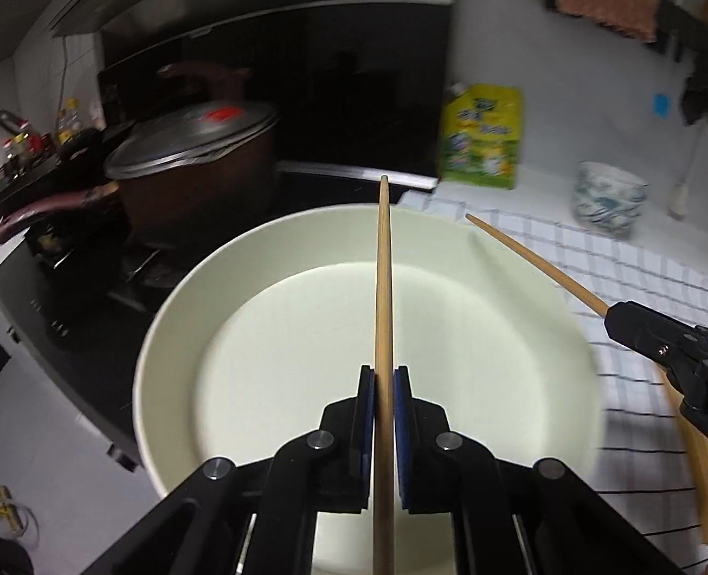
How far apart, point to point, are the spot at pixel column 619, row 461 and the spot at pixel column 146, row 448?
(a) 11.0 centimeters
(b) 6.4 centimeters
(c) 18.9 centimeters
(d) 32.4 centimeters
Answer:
(d) 32.4 centimeters
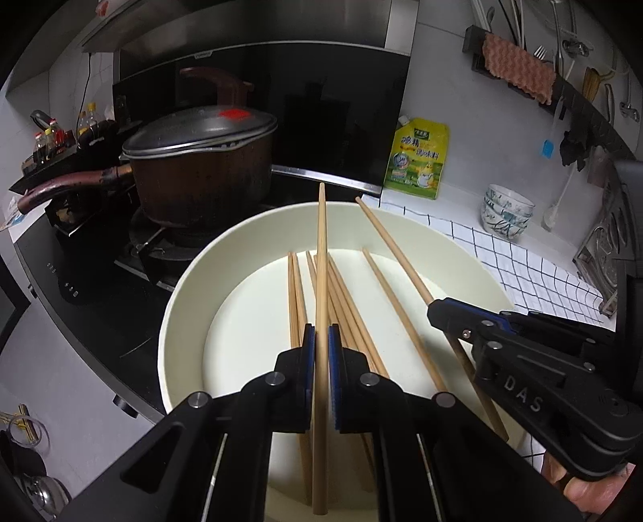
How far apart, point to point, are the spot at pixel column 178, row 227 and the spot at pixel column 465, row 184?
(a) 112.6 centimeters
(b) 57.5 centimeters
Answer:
(b) 57.5 centimeters
